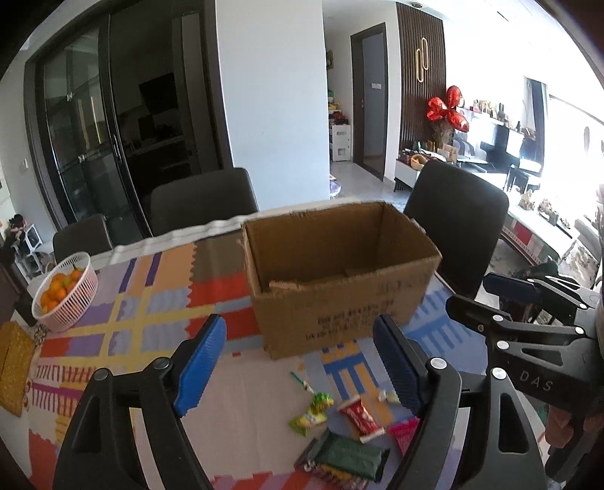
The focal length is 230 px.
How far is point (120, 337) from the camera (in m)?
0.338
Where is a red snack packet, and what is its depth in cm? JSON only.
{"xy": [353, 409], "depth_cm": 23.6}
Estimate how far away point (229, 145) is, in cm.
118.2
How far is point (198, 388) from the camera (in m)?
0.078
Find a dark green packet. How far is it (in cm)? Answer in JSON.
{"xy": [342, 453], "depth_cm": 19.1}
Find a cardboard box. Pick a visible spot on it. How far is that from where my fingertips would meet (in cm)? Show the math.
Where the fingertips would meet: pixel (298, 316), depth ≈ 13.1 cm
Cardboard box: pixel (324, 271), depth ≈ 42.0 cm
Forward = object depth - fingertip depth = 42.0 - 13.1 = 28.9 cm
Right of the fingertips ≈ 4.5 cm
Down from the fingertips ≈ -0.8 cm
Total distance = sqrt(forward^2 + right^2 + down^2) = sqrt(28.9^2 + 4.5^2 + (-0.8)^2) = 29.3 cm
